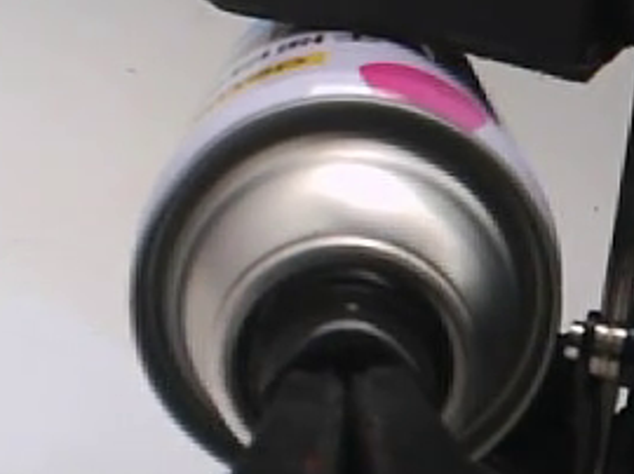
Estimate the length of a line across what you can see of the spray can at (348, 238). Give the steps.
Physical size ~ 5.5 cm
Opposite edges: (135, 246), (555, 231)
Apparent size = sqrt((555 - 135)**2 + (246 - 231)**2) = 420 px
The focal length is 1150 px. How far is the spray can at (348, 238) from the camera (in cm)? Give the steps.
Depth = focal length * physical size / apparent size = 1150 * 5.5 / 420 = 15.1 cm
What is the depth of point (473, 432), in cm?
15.2
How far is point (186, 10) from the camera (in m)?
0.588
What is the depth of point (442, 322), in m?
0.142
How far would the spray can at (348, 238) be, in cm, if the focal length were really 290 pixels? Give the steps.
Depth = focal length * physical size / apparent size = 290 * 5.5 / 420 = 3.8 cm
